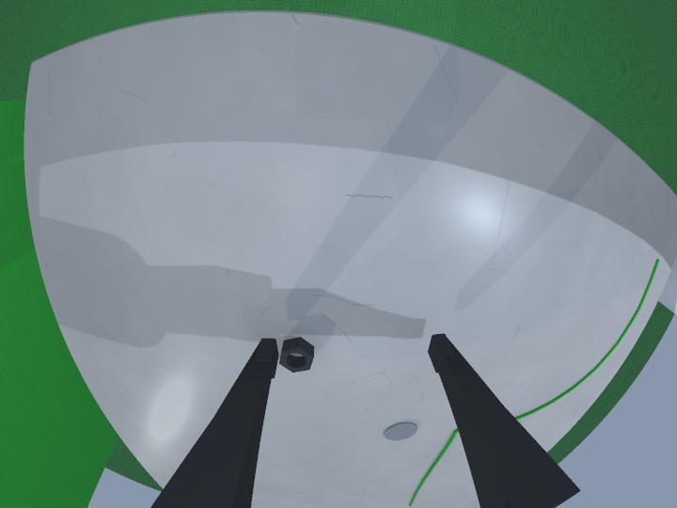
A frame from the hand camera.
Estimate the camera's range to pixel <515, 295>.
(a) 0.13 metres
(b) 0.24 metres
(c) 0.43 metres
(d) 0.07 metres
-> a
For this image, determine the depth of the nut @ <296, 360>.
(a) 0.09 metres
(b) 0.22 metres
(c) 0.34 metres
(d) 0.14 metres
-> d
What's the spatial distance between the nut @ <296, 360> and the coin @ <401, 431>?
(a) 0.11 metres
(b) 0.89 metres
(c) 0.44 metres
(d) 0.21 metres
-> a
